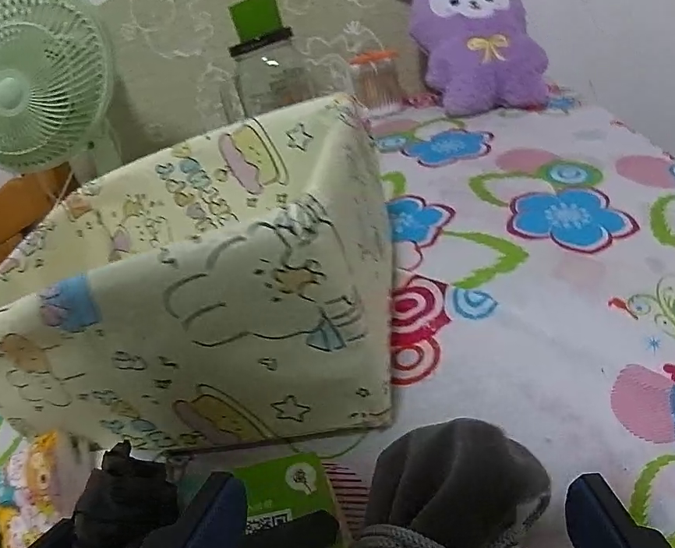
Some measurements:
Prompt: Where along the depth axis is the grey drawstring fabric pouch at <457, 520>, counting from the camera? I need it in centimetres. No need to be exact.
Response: ~10 centimetres

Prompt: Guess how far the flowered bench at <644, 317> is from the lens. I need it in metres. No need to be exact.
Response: ~0.19 metres

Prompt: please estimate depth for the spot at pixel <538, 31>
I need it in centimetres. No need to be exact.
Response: ~56 centimetres

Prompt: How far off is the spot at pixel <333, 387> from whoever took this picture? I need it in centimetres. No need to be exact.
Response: ~17 centimetres

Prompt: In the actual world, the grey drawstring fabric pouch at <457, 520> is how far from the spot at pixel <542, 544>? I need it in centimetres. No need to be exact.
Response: ~5 centimetres

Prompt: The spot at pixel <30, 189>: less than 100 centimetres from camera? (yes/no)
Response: yes

